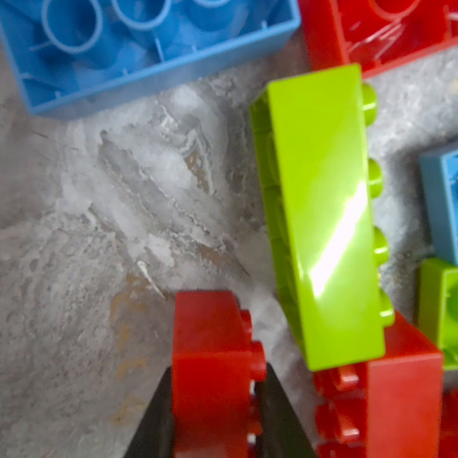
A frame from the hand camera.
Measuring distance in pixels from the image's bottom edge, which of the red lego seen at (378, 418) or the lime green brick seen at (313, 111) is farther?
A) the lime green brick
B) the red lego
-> A
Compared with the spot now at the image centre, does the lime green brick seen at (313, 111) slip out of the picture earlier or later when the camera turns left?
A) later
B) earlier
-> B
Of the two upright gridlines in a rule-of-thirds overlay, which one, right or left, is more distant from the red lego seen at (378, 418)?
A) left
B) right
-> A
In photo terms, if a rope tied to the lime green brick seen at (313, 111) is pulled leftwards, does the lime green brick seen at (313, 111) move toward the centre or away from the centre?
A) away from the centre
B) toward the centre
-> B
